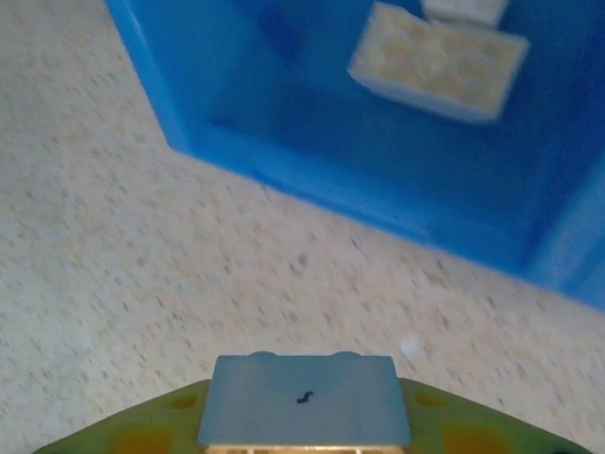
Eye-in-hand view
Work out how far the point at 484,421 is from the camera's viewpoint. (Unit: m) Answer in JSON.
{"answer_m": 0.071}
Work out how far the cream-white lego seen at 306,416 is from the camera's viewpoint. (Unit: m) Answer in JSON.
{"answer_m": 0.068}
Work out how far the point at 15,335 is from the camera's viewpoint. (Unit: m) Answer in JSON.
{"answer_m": 0.279}
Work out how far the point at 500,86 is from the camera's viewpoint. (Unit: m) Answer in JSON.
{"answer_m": 0.178}
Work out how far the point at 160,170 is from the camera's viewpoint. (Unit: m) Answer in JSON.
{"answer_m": 0.255}
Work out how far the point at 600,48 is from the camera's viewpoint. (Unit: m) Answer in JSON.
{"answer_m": 0.176}
